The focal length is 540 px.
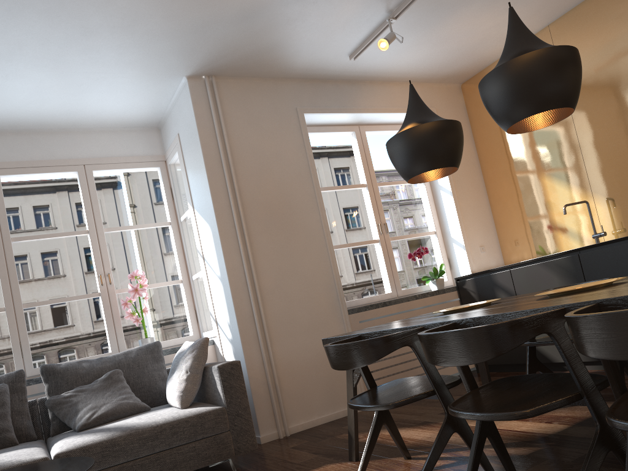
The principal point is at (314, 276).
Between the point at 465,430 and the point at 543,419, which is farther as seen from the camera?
the point at 543,419

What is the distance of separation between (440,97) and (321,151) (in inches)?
1949

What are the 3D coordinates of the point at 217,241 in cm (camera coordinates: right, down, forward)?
(-73, -26, 407)

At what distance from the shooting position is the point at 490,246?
530 cm

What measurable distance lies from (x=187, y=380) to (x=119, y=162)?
2293 mm

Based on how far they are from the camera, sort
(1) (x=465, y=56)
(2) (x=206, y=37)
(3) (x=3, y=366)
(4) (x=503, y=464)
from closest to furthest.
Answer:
(4) (x=503, y=464), (2) (x=206, y=37), (1) (x=465, y=56), (3) (x=3, y=366)

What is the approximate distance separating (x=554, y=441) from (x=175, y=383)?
2.19 meters

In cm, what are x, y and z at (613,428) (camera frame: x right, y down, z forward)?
(92, 47, 166)

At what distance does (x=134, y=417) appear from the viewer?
3330 mm

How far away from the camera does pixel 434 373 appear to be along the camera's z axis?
7.41ft

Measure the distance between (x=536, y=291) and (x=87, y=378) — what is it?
3.37 metres

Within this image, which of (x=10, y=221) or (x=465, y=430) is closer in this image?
(x=465, y=430)

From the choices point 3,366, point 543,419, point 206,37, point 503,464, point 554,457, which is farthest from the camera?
point 3,366

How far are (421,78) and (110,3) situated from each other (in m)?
2.98

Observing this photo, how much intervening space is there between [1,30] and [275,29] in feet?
5.47

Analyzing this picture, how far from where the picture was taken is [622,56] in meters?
4.09

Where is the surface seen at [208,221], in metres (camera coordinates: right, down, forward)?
(-0.82, -0.42, 4.18)

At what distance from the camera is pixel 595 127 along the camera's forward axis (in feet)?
14.3

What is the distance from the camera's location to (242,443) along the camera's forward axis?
325 centimetres

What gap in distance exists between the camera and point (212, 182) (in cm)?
407

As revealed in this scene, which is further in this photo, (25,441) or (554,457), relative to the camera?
(25,441)

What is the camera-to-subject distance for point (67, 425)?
3.36 m

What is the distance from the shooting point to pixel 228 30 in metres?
3.61
